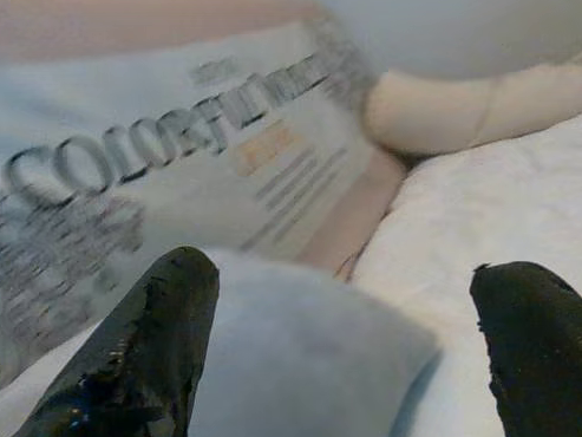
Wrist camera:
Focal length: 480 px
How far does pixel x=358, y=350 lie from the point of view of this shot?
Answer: It's about 31.6 centimeters away.
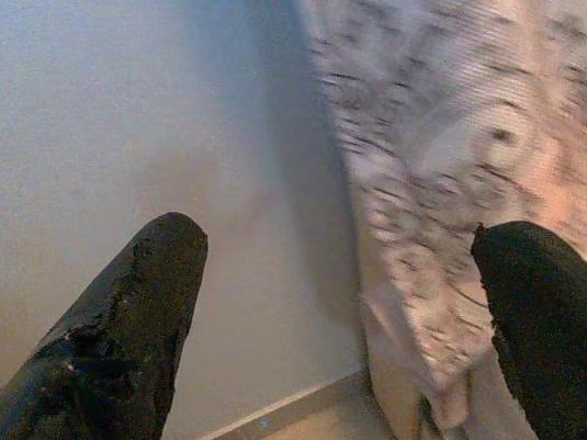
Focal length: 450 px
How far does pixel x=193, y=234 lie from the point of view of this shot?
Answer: It's about 9.9 centimeters away.
